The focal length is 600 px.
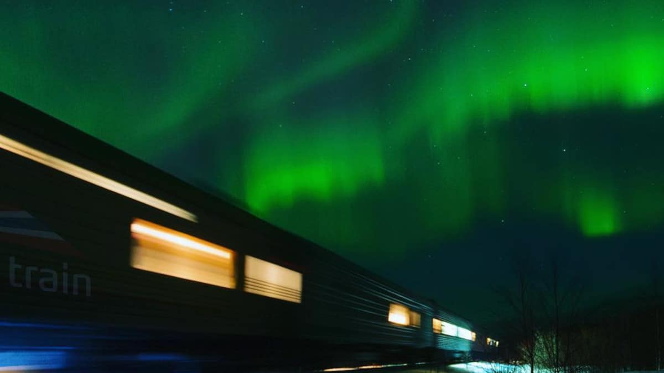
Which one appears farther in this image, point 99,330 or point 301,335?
point 301,335

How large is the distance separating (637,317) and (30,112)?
26.8 metres

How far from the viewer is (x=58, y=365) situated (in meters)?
4.45

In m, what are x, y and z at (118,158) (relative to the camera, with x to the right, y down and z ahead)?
(-1.87, -0.24, 5.24)

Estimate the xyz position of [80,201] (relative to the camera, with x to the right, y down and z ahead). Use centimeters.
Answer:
(-202, 12, 480)

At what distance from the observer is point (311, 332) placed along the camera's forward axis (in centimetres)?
948

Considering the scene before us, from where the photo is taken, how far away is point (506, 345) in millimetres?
16219

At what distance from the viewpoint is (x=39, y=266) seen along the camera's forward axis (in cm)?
431

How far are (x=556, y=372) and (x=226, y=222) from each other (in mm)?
7961

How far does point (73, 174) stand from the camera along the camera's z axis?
4.75 m

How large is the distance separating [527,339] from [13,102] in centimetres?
1149

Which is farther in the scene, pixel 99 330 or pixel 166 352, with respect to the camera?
pixel 166 352

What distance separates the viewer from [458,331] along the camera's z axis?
26594 millimetres

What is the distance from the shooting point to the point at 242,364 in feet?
23.7

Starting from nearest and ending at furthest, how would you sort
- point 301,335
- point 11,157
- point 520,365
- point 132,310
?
point 11,157 < point 132,310 < point 301,335 < point 520,365

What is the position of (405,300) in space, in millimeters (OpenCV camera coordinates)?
(1928, 3012, 15742)

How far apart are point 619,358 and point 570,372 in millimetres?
6992

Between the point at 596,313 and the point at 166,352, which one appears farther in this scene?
the point at 596,313

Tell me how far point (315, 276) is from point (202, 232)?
11.8 feet

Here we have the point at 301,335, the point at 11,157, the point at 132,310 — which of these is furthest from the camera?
the point at 301,335

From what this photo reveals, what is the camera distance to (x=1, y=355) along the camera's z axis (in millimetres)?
3947

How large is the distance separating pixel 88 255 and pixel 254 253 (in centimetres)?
318

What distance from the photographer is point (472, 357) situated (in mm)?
30406
